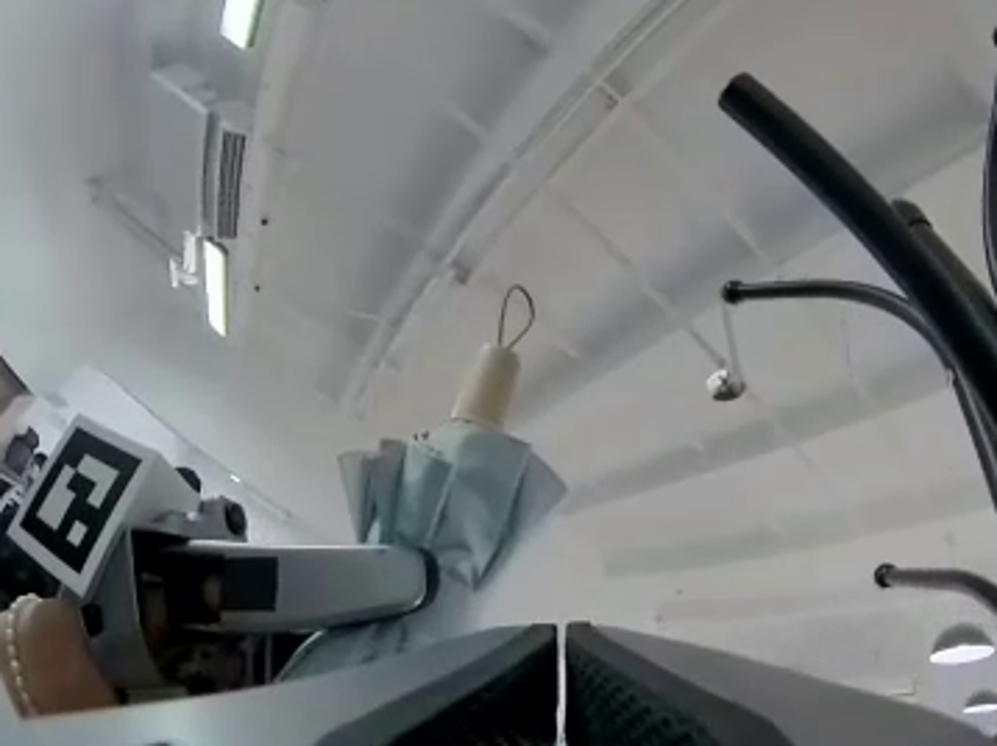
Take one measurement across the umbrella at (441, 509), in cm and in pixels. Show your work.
Real span ≈ 7.9 cm
Opposite edges: (362, 451), (508, 558)
Span in pixels = √((508 − 362)² + (558 − 451)²) = 181 px
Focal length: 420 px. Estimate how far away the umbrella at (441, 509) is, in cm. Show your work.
Depth = focal length × real span / span in pixels = 420 × 7.9 / 181 = 18.3 cm
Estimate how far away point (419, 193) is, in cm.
228.6
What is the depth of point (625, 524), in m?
4.681
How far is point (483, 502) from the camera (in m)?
0.173
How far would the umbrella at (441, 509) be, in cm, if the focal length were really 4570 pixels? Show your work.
Depth = focal length × real span / span in pixels = 4570 × 7.9 / 181 = 199.5 cm
